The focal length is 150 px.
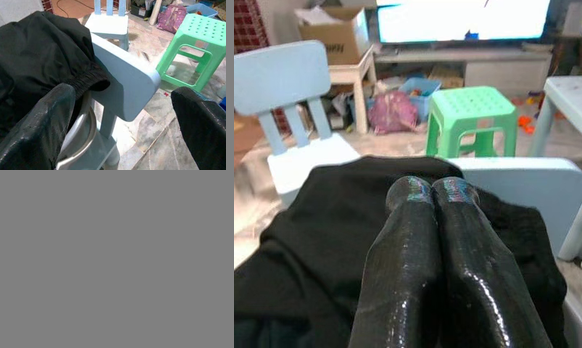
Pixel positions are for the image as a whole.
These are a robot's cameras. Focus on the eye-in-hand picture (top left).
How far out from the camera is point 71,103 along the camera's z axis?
96 millimetres

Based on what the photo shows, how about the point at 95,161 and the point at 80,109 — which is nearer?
the point at 80,109

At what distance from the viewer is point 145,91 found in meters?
0.299

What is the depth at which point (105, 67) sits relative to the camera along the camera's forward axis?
1.084 feet

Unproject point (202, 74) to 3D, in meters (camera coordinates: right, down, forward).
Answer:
(0.502, -0.060, 0.847)

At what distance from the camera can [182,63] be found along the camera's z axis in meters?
1.211

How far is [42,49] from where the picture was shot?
285 mm

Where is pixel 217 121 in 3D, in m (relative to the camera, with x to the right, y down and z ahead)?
(0.044, 0.015, 0.063)

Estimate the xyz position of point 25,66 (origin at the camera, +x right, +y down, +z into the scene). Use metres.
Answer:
(-0.142, -0.031, 0.241)

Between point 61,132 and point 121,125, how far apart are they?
0.828m

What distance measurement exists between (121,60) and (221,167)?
0.245 metres

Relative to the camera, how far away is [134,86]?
1.020ft

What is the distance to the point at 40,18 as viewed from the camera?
32.7 centimetres

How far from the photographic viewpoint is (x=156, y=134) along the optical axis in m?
0.861

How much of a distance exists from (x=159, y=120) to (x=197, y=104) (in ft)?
2.916

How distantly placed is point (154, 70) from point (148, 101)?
0.220ft

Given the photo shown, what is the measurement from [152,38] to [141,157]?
1.031 meters

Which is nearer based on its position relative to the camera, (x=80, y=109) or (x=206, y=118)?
(x=206, y=118)

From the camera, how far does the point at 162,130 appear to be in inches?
34.38

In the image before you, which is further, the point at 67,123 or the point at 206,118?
the point at 67,123

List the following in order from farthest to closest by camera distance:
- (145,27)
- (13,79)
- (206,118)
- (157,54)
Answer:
(145,27) → (157,54) → (13,79) → (206,118)

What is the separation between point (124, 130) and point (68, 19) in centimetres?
67.6

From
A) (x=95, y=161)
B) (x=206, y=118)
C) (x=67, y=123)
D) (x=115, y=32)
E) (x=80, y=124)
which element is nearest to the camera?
(x=206, y=118)
